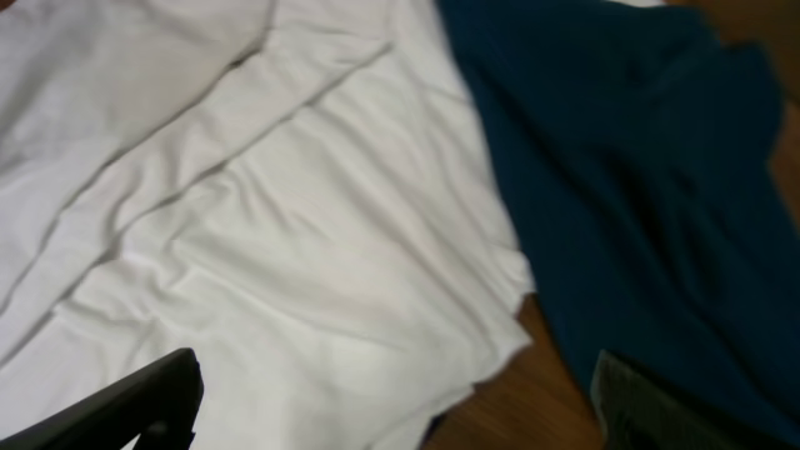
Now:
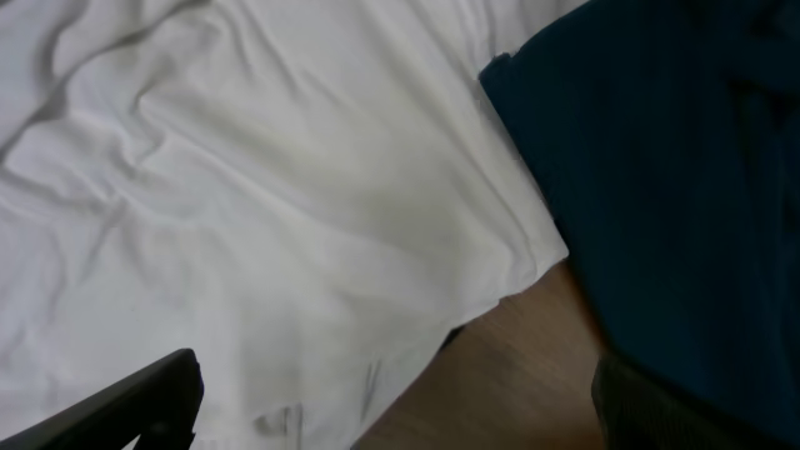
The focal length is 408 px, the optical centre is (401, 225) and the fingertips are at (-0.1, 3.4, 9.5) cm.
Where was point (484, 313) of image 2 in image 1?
[461, 401]
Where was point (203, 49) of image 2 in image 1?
[217, 203]
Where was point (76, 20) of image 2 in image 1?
[133, 193]
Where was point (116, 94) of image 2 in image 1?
[156, 239]
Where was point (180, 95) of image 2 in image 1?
[201, 236]
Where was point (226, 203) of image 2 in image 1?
[234, 315]
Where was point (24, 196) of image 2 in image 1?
[84, 320]
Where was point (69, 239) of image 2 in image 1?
[113, 351]
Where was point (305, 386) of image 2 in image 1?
out of view
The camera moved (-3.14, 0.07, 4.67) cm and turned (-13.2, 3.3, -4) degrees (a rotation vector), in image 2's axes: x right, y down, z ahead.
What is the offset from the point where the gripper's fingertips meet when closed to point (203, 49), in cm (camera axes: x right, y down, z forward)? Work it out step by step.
Same point in image 1: (217, 203)
Lens distortion: small
With the camera's turn undone = (217, 203) rotated by (13.2, -3.3, 4) degrees = (184, 89)
Shift in y = 89 − 49 = 40 px
Pixels from centre = 89 − 225 = -136 px
Depth = (focal length × move down − pixels from centre × move ahead) / shift = (408 × 0.07 − (-136) × 4.67) / 40 = (28.56 − (-635.12)) / 40 = 663.68 / 40 = 16.6 cm
Right of the camera ≈ -8.2 cm
Down from the camera ≈ -7.3 cm
Offset = (right, down, depth) − fingertips = (-8.2, -7.3, 16.6) − (-0.1, 3.4, 9.5) = (-8.1, -10.7, 7.1) cm
Between the fingers? no
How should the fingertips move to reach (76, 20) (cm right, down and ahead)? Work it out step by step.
Same point in image 1: (133, 193)
Lens distortion: small
With the camera's turn undone = (133, 193) rotated by (13.2, -3.3, 4) degrees = (89, 70)
Shift in y = 70 − 20 = 50 px
Pixels from centre = 70 − 225 = -155 px
Depth = (focal length × move down − pixels from centre × move ahead) / shift = (408 × 0.07 − (-155) × 4.67) / 50 = (28.56 − (-723.85)) / 50 = 752.41 / 50 = 15.0 cm
Right of the camera ≈ -12.1 cm
Down from the camera ≈ -7.6 cm
Offset = (right, down, depth) − fingertips = (-12.1, -7.6, 15.0) − (-0.1, 3.4, 9.5) = (-12.0, -11.0, 5.5) cm
Between the fingers? no
